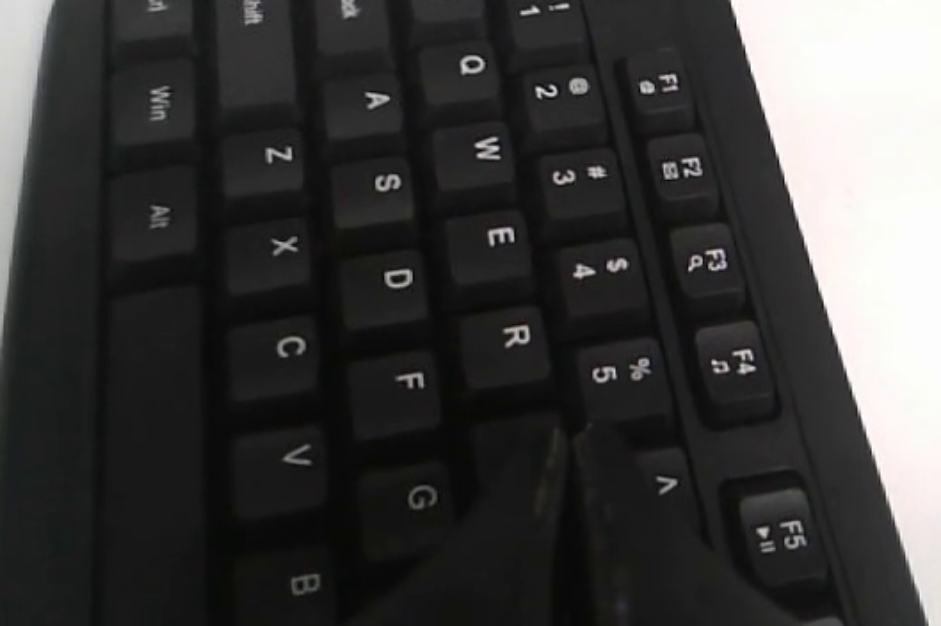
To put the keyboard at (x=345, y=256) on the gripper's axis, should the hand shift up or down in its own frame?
Up.
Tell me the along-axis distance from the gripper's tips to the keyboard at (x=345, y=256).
About 4.8 cm.
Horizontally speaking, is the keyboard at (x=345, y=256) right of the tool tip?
No.
